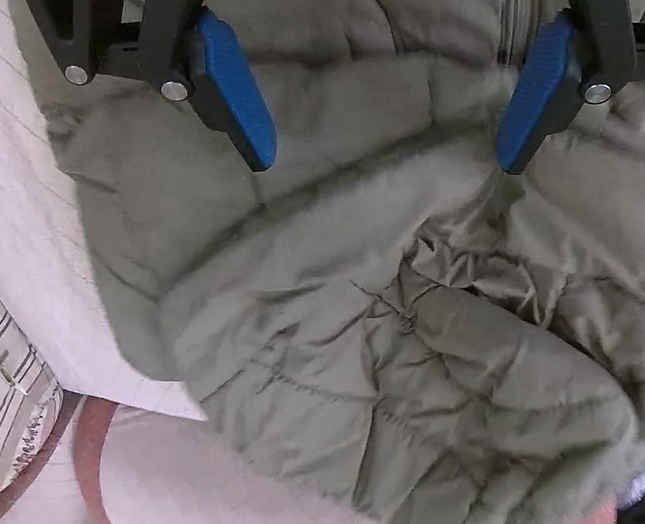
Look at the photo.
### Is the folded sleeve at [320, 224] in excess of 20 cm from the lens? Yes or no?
No

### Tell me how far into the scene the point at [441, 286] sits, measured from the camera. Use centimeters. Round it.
13

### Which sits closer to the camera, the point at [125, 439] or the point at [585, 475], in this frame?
point at [585, 475]

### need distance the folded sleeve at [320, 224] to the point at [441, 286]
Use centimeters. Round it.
5

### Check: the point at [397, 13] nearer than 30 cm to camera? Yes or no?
Yes

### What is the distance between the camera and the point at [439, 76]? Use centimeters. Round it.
11

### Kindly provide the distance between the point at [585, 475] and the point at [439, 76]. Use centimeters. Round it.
16

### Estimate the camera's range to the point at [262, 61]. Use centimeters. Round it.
13

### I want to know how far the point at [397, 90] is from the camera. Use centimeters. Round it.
12

